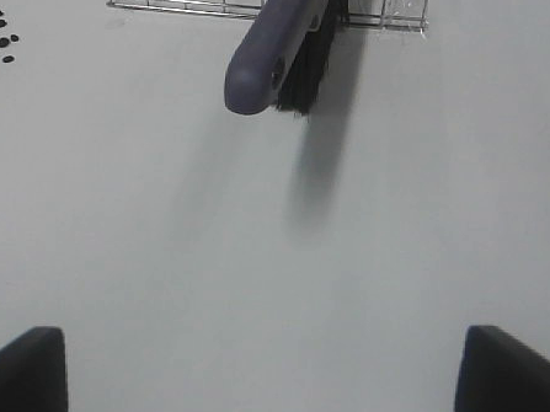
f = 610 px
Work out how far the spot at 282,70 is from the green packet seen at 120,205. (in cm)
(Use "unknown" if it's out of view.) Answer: unknown
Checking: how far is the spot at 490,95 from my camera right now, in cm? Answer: 51.5 centimetres from the camera.
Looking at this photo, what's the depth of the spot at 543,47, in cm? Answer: Around 55.5 centimetres.
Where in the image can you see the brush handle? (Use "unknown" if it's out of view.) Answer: 281,28
